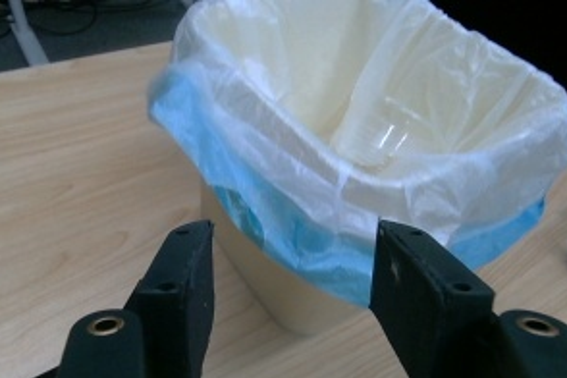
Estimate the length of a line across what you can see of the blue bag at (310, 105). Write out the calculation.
Physical span ≈ 21.6 cm
Edges: (180, 25), (521, 237)
Span in the image = √((521 − 180)² + (237 − 25)²) = 402 px
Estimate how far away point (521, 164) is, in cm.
18.7
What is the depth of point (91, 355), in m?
0.062
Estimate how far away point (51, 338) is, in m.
0.247
